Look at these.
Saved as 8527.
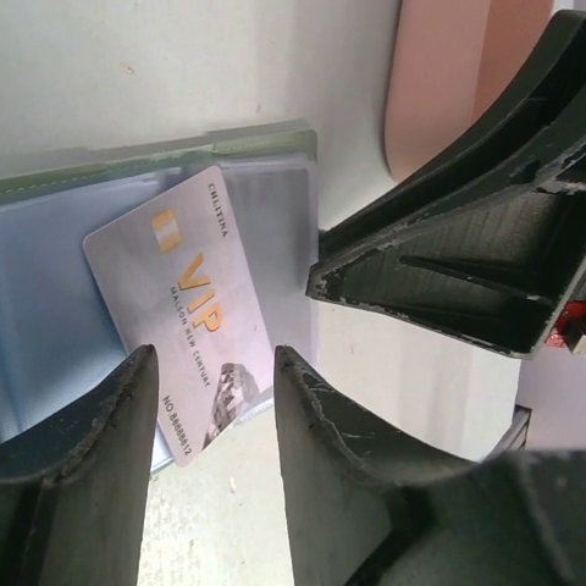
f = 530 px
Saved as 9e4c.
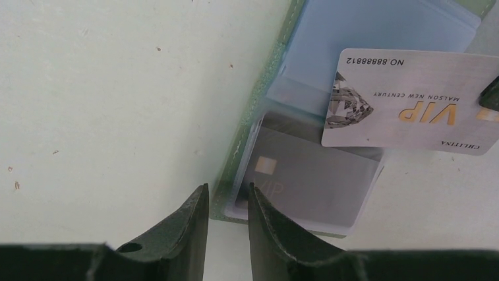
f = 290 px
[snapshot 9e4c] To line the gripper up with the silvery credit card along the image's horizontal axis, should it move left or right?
Right.
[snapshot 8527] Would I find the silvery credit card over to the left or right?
Left.
